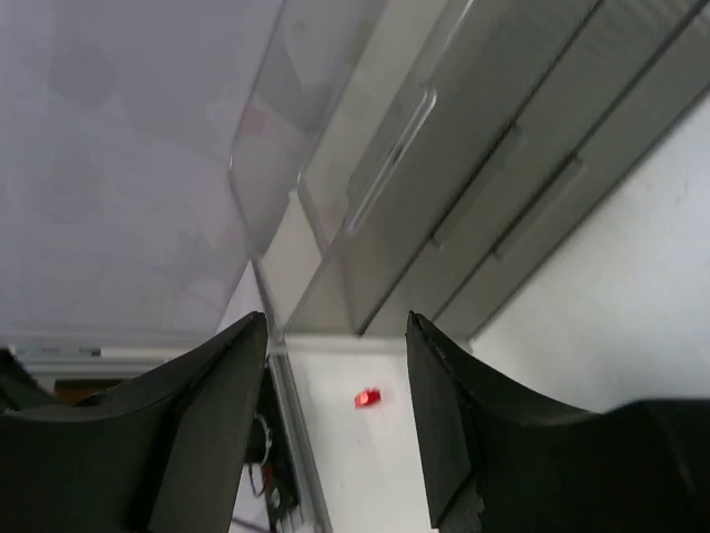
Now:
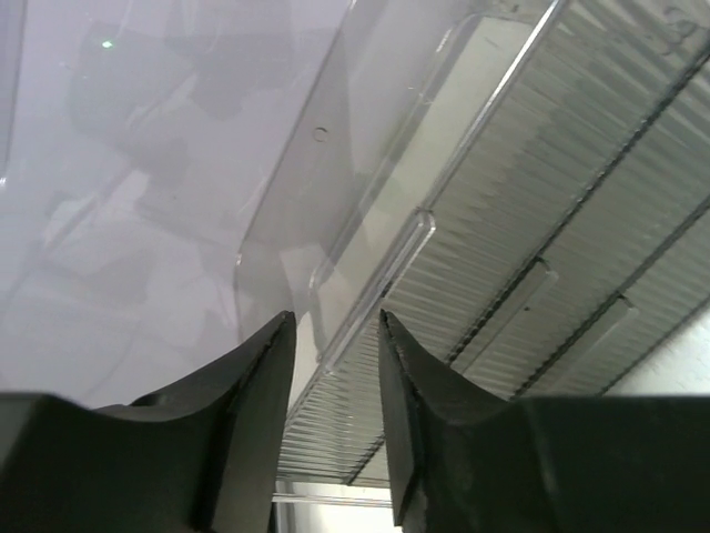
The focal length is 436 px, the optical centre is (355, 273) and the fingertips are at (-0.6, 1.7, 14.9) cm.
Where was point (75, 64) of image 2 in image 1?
out of view
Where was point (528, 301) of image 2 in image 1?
[503, 163]
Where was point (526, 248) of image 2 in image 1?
[503, 116]
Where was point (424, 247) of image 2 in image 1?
[428, 115]
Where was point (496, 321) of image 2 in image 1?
[478, 182]
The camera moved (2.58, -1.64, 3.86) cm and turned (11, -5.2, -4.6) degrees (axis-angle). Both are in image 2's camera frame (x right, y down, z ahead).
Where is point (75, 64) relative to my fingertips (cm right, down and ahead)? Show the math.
Same point in image 1: out of view, so can't triangulate
Depth ≈ 23.8 cm
Right of the camera ≈ -15.5 cm
Down from the camera ≈ -11.5 cm
Offset = (right, down, depth) − fingertips = (-15.5, -11.5, 23.8) − (-0.6, 1.7, 14.9) = (-14.9, -13.2, 8.9) cm
Between the fingers? no
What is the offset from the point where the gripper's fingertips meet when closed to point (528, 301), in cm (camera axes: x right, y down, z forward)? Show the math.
Same point in image 1: (503, 163)
Lens distortion: small
Corrected for the turn = (503, 163) rotated by (-11, 5.2, 4.6) degrees = (549, 260)
Disparity in y = 260 − 301 = -41 px
Pixels from centre = 260 − 273 = -13 px
Depth = (focal length × move down − pixels from centre × move ahead) / disparity = (436 × (-1.64) − (-13) × 3.86) / (-41) = (-715.04 − (-50.18)) / (-41) = -664.86 / (-41) = 16.2 cm
Right of the camera = (x − centre x) × depth / focal length = (528 − 355) × 16.2 / 436 = 6.4 cm
Down from the camera = (y − centre y) × depth / focal length = (301 − 273) × 16.2 / 436 = 1.0 cm
Offset = (right, down, depth) − fingertips = (6.4, 1.0, 16.2) − (-0.6, 1.7, 14.9) = (7.0, -0.7, 1.3) cm
Between the fingers? no
